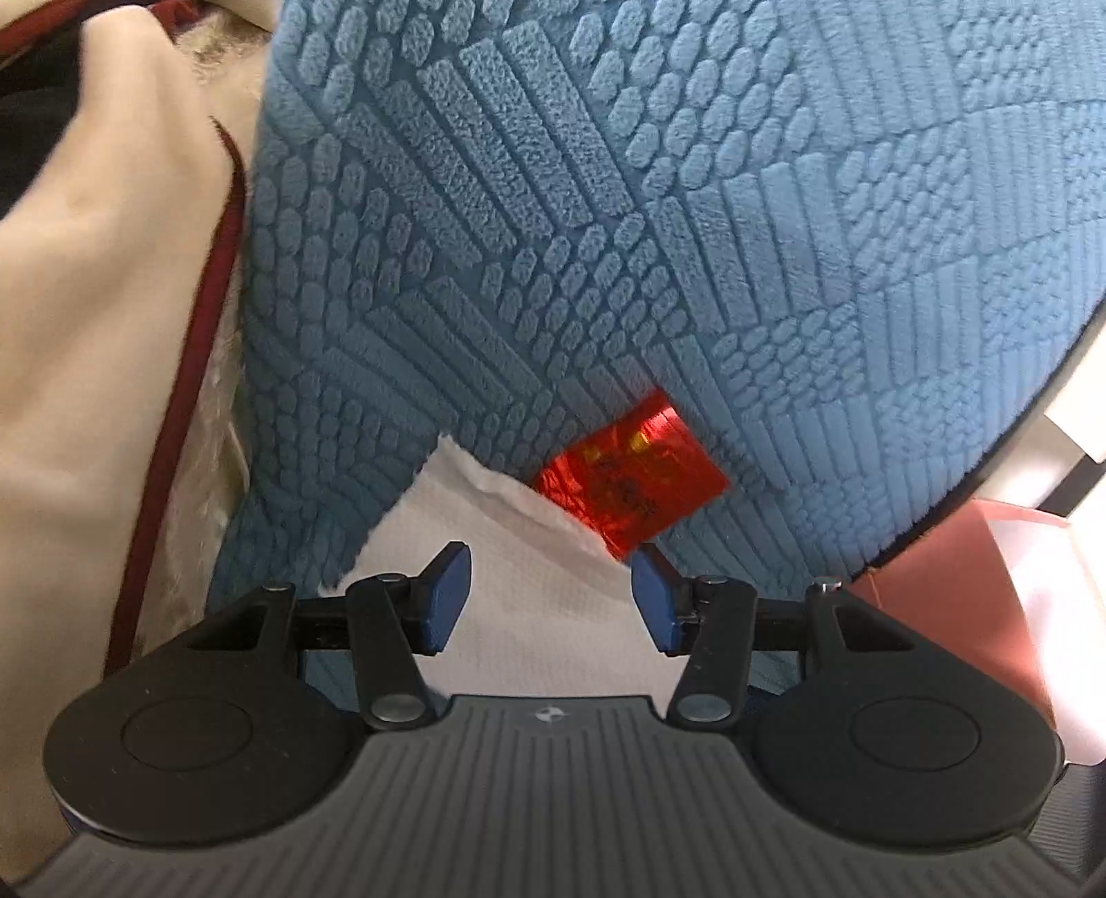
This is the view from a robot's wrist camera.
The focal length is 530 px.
The shiny red foil packet seen at (633, 494) — how wide is it in reality?
[a] 29.2cm [b] 6.3cm [c] 63.1cm [d] 13.5cm
b

which one is more distant the blue quilted seat seen at (623, 277) or the pink open box seen at (968, 608)
[a] the pink open box [b] the blue quilted seat
a

In this picture, how far from the camera is the white paper towel seen at (526, 595)?
[a] 22.6cm [b] 35.5cm
a

What is the direct line distance between the white paper towel seen at (526, 595) and the shiny red foil packet seen at (633, 494)?
[a] 6.5cm [b] 3.2cm [c] 26.6cm [d] 13.2cm
a

